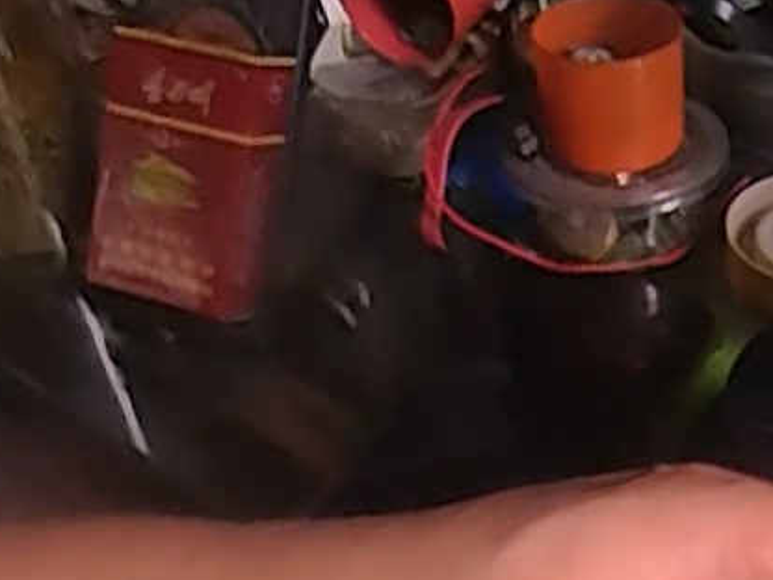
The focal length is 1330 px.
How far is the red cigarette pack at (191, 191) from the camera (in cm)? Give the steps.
Edges: (209, 44), (158, 303)
True size ≈ 8.6 cm
Size in the image = √((209 − 158)² + (303 − 44)²) = 264 px
Depth = focal length × true size / size in the image = 1330 × 8.6 / 264 = 43.3 cm
